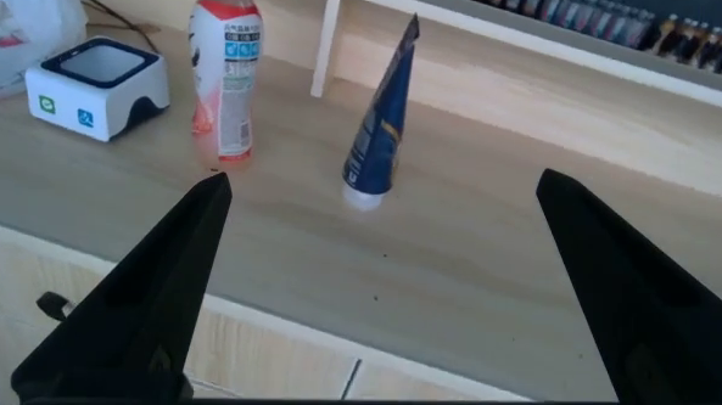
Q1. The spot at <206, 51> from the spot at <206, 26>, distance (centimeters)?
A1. 2.1 cm.

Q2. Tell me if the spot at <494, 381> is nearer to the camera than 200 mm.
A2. No.

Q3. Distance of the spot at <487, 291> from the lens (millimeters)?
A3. 387 mm.

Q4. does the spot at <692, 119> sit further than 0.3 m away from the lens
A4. Yes.

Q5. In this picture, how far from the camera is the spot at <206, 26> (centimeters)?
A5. 32.7 cm.

